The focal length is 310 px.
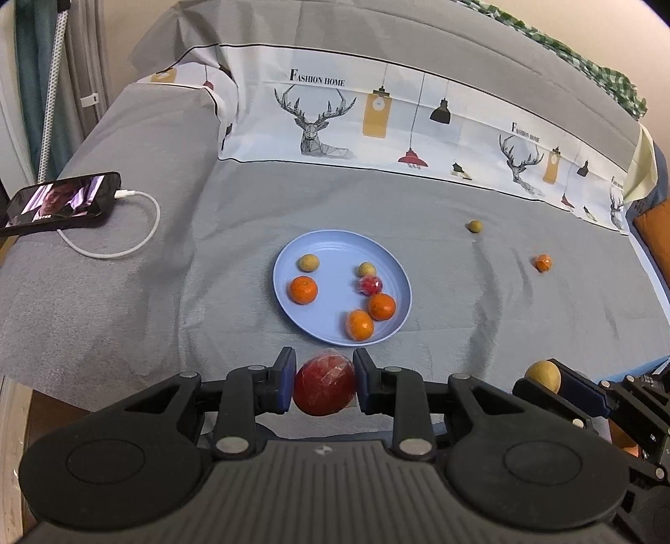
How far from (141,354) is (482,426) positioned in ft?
0.935

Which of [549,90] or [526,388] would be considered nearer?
[526,388]

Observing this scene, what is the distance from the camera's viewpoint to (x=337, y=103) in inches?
25.48

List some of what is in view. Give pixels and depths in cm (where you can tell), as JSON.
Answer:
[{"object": "small yellow fruit", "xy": [474, 226], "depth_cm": 58.8}, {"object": "orange cushion", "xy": [653, 226]}, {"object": "phone", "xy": [58, 203]}, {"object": "blue plate", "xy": [292, 268], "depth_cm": 44.6}, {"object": "small orange", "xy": [542, 262], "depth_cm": 55.3}, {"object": "white cable", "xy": [158, 216]}]

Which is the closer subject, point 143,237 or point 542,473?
point 542,473

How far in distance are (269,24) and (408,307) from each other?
2.133ft

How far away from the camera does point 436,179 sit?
683 millimetres

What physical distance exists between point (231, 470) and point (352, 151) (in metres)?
0.723

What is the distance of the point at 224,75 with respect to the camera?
53.3 centimetres

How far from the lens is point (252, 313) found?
39.6 centimetres

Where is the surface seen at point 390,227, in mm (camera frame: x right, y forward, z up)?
(117, 550, 95)

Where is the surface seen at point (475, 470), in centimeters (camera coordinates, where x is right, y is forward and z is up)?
(2.9, 4.7, -3.7)

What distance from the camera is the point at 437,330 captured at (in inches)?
17.04

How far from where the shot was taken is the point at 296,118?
0.655m

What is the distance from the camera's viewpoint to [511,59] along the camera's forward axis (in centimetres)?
56.1

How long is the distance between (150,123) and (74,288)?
27.9 cm

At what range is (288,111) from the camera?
0.643 metres

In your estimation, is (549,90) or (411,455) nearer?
(411,455)
